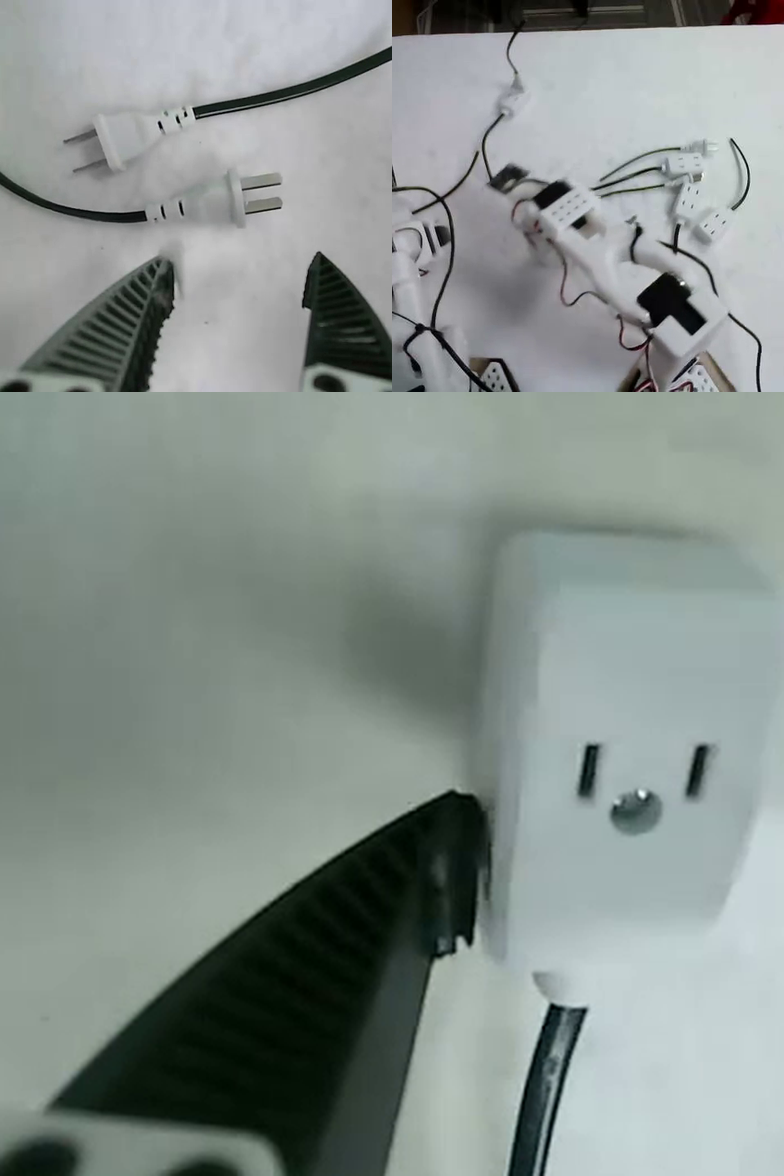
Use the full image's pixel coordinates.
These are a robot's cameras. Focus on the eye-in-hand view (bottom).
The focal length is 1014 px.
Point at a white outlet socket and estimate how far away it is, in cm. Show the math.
Position in the image: (632, 749)
Endpoints: (619, 960), (643, 536)
Size in pixels = sqrt((643 - 619)^2 + (960 - 536)^2) = 425 px
Actual size: about 5.2 cm
Depth = focal length * actual size / size in pixels = 1014 * 5.2 / 425 = 12.4 cm
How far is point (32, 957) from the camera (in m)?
0.159
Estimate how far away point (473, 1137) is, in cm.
17.4
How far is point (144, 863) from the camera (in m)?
0.149
